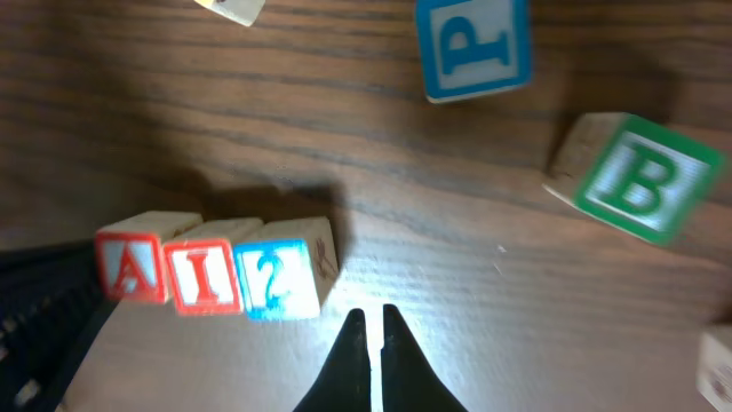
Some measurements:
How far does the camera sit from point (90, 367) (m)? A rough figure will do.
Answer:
0.20 m
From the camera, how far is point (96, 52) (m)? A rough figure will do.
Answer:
0.16 m
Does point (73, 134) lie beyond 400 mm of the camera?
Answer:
nope
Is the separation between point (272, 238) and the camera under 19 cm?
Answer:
yep
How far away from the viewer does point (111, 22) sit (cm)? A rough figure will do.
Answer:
16 cm
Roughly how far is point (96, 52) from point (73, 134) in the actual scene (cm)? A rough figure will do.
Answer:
4 cm
